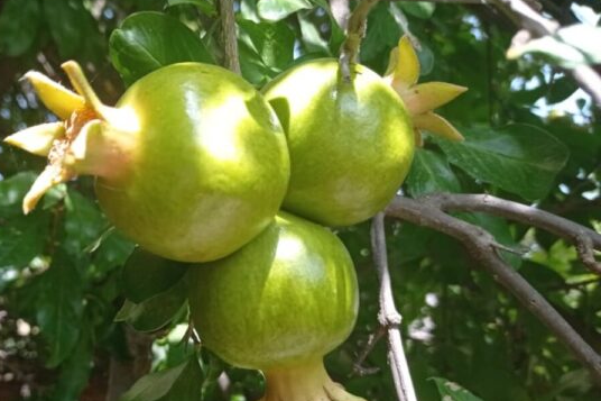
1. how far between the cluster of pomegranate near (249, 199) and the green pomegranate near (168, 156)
22 mm
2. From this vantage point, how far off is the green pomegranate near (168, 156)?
287 mm
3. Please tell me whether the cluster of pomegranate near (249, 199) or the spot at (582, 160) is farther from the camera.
the spot at (582, 160)
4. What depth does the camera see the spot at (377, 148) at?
310 mm
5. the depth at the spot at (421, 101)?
338 mm
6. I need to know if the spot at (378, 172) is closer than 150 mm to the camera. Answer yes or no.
no
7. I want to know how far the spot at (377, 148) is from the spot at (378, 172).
6 mm
